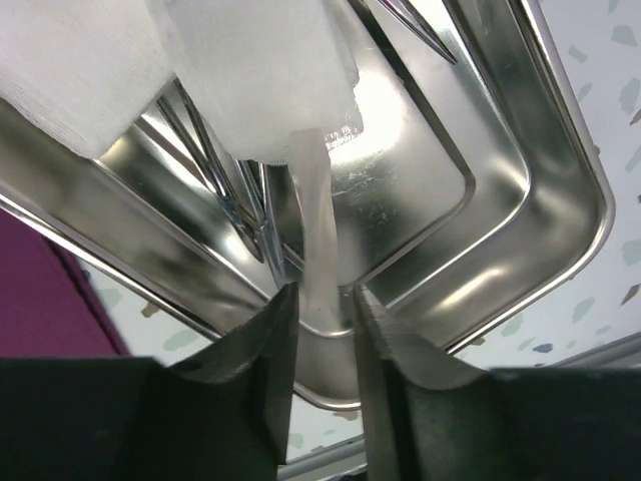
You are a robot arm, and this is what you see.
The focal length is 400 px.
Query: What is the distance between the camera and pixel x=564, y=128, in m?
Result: 0.140 m, roughly.
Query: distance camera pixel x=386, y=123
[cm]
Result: Looks like 17.0 cm.
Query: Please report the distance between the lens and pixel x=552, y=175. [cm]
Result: The camera is 18.1 cm from pixel x=552, y=175.
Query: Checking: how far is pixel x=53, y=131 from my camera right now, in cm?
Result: It's 12.3 cm away.
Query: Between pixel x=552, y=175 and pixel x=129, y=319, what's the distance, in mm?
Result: My estimate is 219 mm.
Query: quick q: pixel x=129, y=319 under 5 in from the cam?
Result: No.
